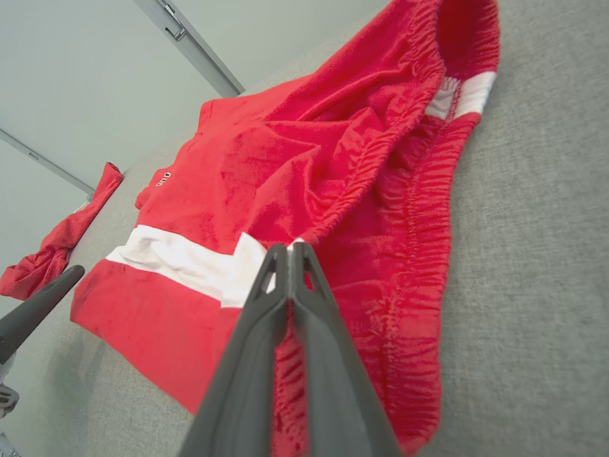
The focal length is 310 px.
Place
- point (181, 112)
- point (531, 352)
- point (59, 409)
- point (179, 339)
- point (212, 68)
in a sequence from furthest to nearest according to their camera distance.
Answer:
point (181, 112), point (212, 68), point (59, 409), point (179, 339), point (531, 352)

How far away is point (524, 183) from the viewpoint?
12.1 centimetres

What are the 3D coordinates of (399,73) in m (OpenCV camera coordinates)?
(0.045, -0.074, 0.154)

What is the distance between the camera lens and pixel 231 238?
0.175 meters

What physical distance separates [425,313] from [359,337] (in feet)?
0.082

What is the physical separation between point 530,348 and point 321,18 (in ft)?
2.080

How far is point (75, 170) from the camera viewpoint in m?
1.151

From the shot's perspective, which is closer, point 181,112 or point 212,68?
point 212,68

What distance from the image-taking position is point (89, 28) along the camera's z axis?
652 mm

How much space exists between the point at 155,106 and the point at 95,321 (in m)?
0.752

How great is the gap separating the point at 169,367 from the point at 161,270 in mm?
61

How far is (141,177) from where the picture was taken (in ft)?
1.416

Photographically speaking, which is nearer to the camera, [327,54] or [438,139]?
[438,139]

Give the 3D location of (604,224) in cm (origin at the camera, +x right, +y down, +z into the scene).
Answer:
(9.3, -0.1, 10.2)

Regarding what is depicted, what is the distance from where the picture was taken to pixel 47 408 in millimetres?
272

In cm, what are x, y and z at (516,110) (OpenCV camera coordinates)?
(8.9, -5.0, 13.8)

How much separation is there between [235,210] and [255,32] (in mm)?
583

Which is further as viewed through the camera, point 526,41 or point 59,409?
point 59,409

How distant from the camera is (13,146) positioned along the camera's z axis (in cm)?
106.6

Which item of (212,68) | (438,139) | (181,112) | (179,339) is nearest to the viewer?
(438,139)

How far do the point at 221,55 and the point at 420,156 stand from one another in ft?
2.219

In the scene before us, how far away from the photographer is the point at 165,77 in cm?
73.2

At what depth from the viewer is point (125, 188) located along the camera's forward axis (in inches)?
17.80
